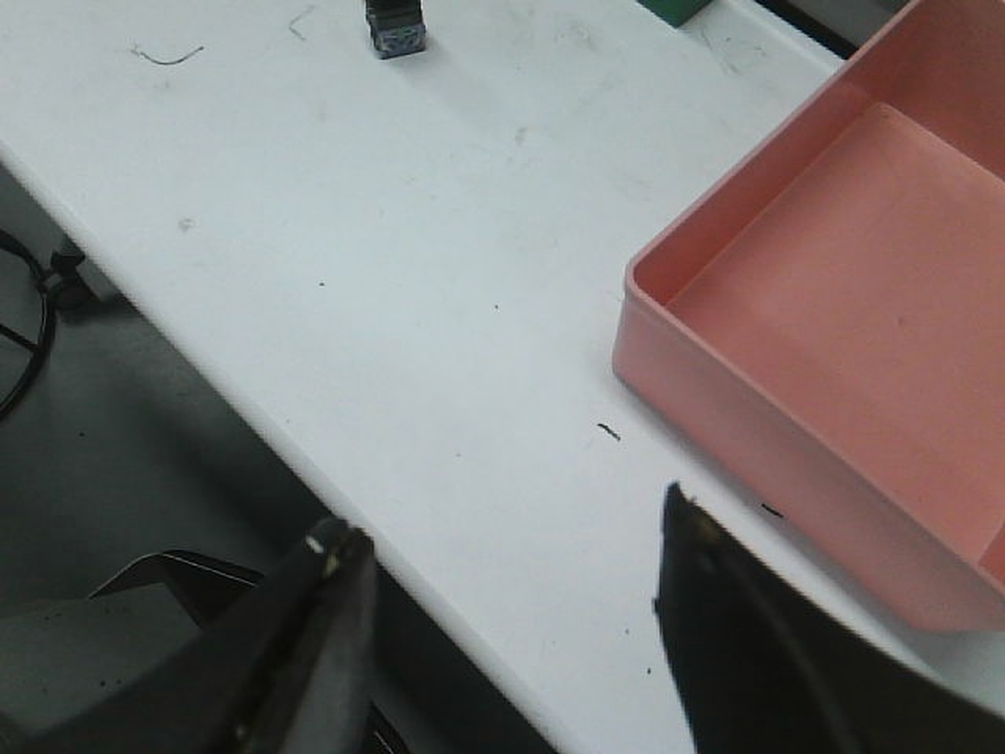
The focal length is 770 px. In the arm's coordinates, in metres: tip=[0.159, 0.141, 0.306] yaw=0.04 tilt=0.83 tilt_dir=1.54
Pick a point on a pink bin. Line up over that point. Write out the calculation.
Pink bin: at (814, 318)
Where the gripper would land: (476, 701)
Offset right in the image: about 0.206 m
Offset up in the image: about 0.209 m
Image right, in the arm's axes = (cos(yaw), sin(yaw)) = (cos(0.04), sin(0.04)) = (0.999, 0.040)
Image up, in the arm's axes = (-sin(yaw), cos(yaw)) = (-0.040, 0.999)
Move = offset right * image right + offset up * image up = 0.206 * (0.999, 0.040) + 0.209 * (-0.040, 0.999) = (0.197, 0.217) m
Target = tip + move = (0.159, 0.141) + (0.197, 0.217) = (0.356, 0.358) m
Length of the move = sqrt(0.197^2 + 0.217^2) = 0.293 m
Already lined up (within 0.02 m)? 0.293 >= 0.02, so no
